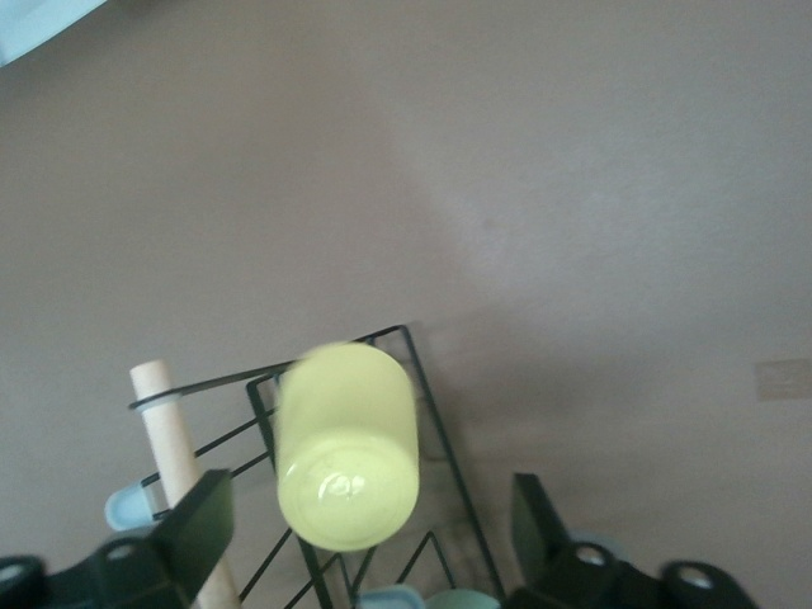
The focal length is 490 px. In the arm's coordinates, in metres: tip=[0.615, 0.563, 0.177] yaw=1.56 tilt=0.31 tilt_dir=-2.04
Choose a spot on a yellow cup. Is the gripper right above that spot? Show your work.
Yellow cup: pixel (349, 444)
Going straight down, the gripper lands at: (376, 485)
Offset right in the image ≈ -0.007 m
Offset up in the image ≈ 0.015 m
Image right, in the arm's axes = (cos(yaw), sin(yaw)) = (cos(1.56), sin(1.56)) = (0.011, 1.000)
Image up, in the arm's axes = (-sin(yaw), cos(yaw)) = (-1.000, 0.011)
Move = offset right × image right + offset up × image up = -0.007 × (0.011, 1.000) + 0.015 × (-1.000, 0.011) = (-0.015, -0.007) m
Goal = tip + move = (0.615, 0.563) + (-0.015, -0.007) = (0.600, 0.556) m
Distance to move = √((-0.015)² + (-0.007)²) = 0.017 m
Lined up (within 0.02 m)? 0.017 < 0.02, so yes
